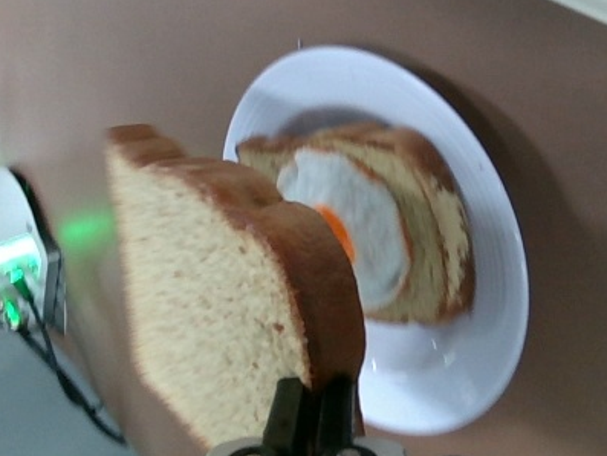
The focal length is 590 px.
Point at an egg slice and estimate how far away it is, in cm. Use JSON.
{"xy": [323, 179], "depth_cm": 30.3}
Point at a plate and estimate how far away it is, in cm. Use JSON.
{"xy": [431, 378], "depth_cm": 32.1}
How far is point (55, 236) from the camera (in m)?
0.739
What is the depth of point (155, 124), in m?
0.496
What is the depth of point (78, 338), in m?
0.789
